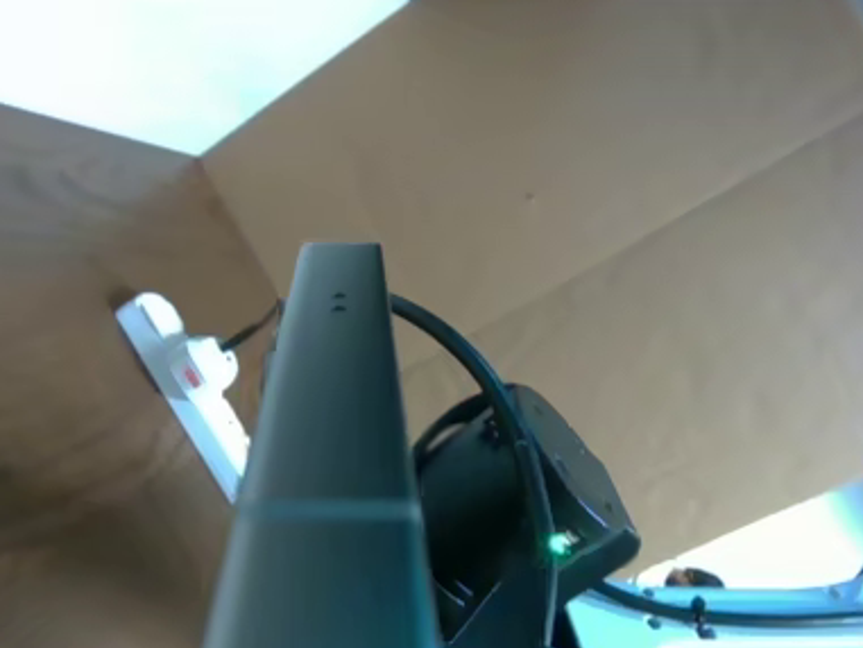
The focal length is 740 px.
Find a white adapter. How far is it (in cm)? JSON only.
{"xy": [191, 365], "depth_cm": 63.4}
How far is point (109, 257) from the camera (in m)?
0.69
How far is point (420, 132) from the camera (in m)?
0.98
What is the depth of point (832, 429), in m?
0.91
